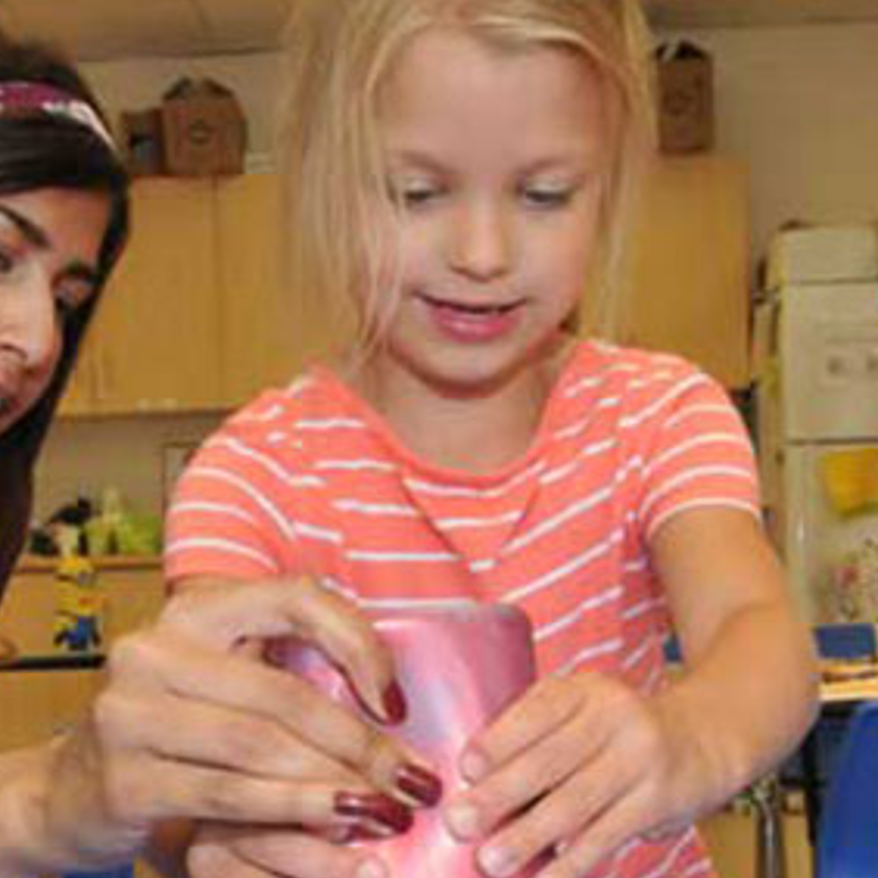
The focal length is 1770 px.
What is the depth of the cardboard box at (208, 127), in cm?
592.2
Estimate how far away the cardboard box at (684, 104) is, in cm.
577.7
